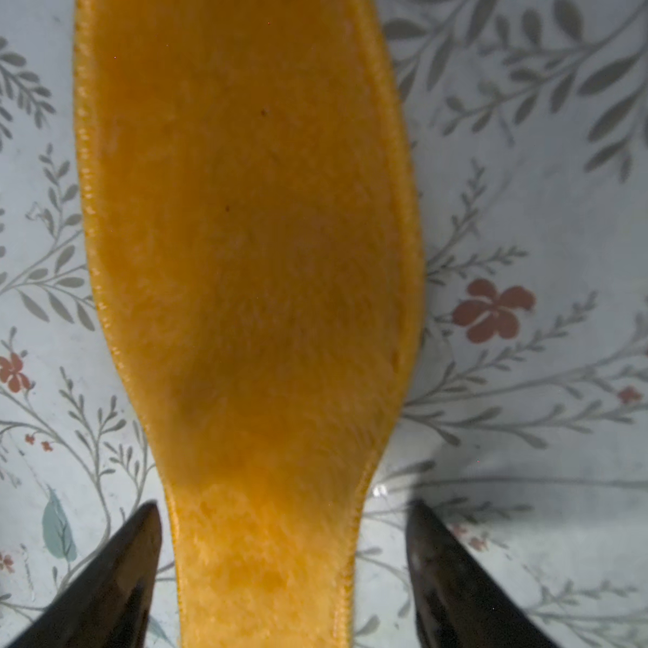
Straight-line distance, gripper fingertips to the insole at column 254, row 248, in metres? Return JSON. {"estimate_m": 0.067}
